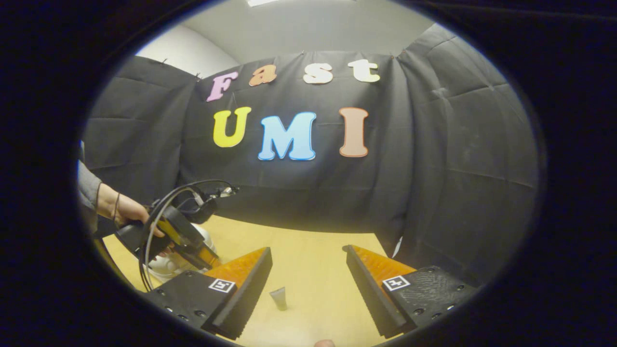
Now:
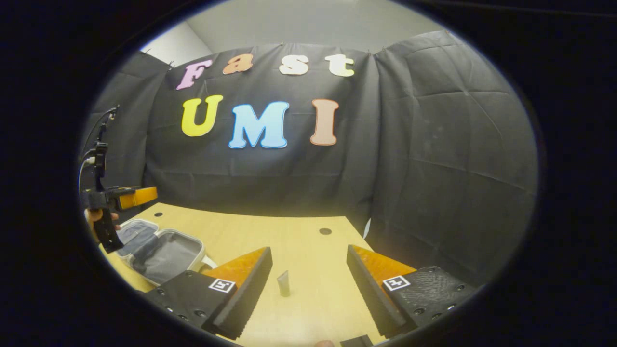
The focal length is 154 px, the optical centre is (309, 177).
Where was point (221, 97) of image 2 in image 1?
[249, 109]
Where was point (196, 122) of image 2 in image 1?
[227, 133]
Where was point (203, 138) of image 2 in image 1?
[234, 149]
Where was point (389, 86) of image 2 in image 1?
[418, 88]
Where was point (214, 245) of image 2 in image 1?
[230, 252]
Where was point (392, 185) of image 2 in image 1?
[427, 200]
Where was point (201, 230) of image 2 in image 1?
[220, 237]
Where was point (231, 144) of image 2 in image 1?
[260, 156]
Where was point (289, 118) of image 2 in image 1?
[317, 128]
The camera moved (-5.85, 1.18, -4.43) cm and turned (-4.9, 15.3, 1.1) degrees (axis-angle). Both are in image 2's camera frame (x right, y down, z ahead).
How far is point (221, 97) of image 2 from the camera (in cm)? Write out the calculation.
In image 1: (249, 109)
Lens distortion: too large to triangulate
Depth by eye ≈ 75.1 cm
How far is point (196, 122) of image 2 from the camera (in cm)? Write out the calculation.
In image 1: (227, 133)
Lens distortion: too large to triangulate
Depth by eye ≈ 75.6 cm
